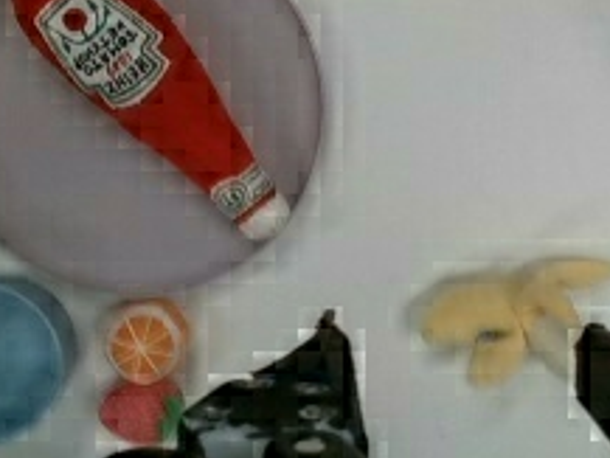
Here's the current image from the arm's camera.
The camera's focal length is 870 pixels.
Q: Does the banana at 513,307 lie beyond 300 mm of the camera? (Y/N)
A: Y
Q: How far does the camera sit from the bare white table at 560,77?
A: 584 mm
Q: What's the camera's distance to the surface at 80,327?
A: 574 mm
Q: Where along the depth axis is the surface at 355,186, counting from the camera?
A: 580 mm
